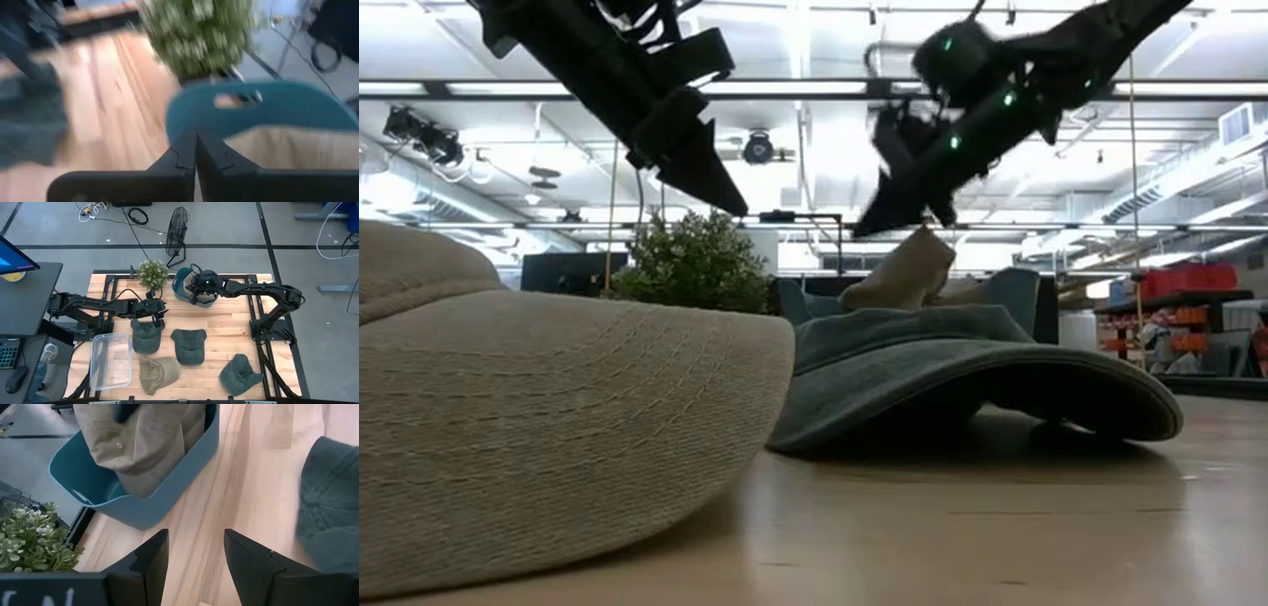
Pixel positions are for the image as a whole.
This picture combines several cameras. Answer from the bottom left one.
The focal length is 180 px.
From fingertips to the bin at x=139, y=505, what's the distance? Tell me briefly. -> Distance from the claw tips to the bin at x=139, y=505 is estimated at 14.6 cm.
